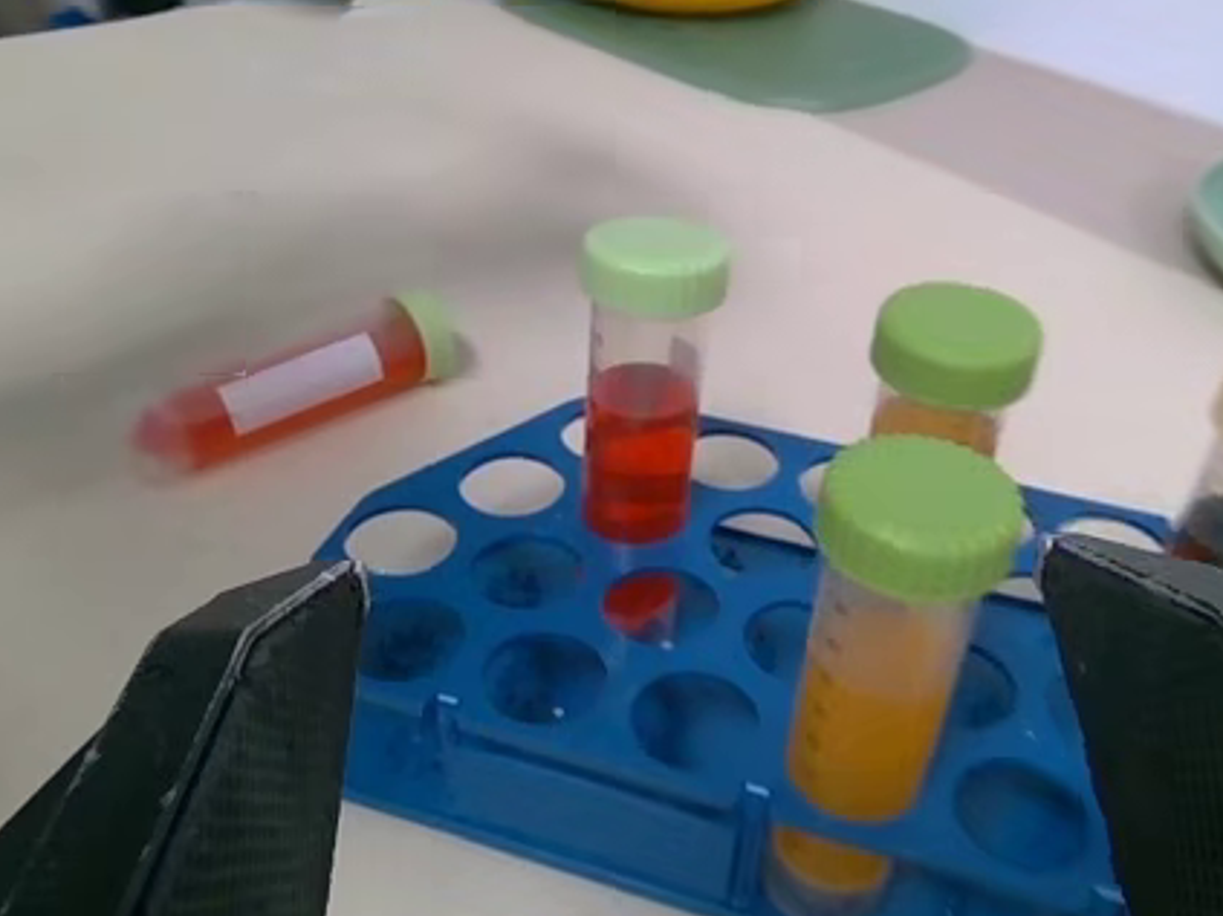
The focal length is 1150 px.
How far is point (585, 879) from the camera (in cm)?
26.0
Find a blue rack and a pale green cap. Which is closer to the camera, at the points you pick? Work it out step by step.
Blue rack: at (588, 744), depth ≈ 23.6 cm
Pale green cap: at (920, 515), depth ≈ 18.4 cm
Comparison: 18.4 < 23.6
Closer: pale green cap
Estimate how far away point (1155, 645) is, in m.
0.082
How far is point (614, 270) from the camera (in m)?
0.245
